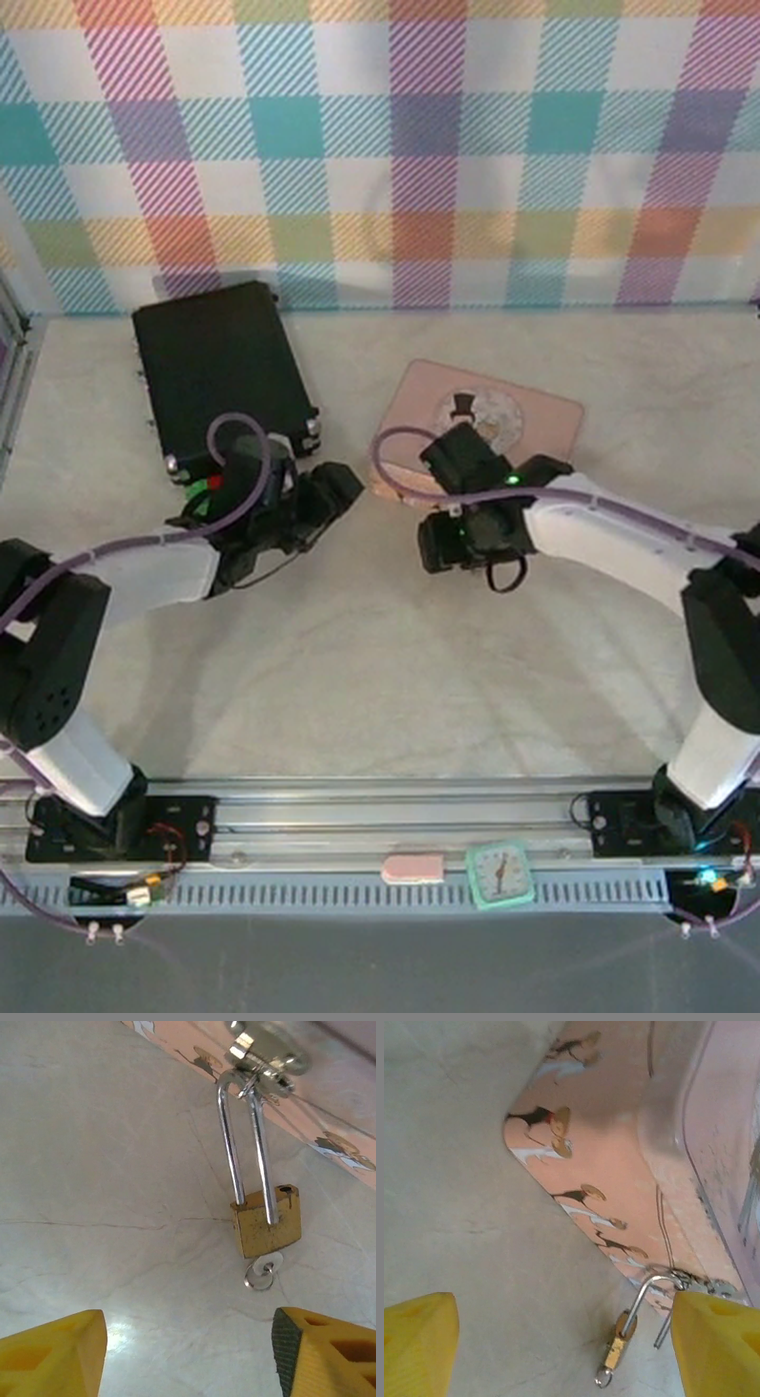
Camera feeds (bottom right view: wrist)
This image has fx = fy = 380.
- From the gripper's perspective, how far above or below its aim is the pink tin at pixel (623,1113)?
a: down by 3cm b: up by 3cm
- b
- how much left or right till im lined up with the pink tin at pixel (623,1113)
a: left by 2cm b: right by 2cm
- b
- The pink tin at pixel (623,1113) — how far ahead of the fingertips along the approach axis?
a: 3cm b: 6cm
- b
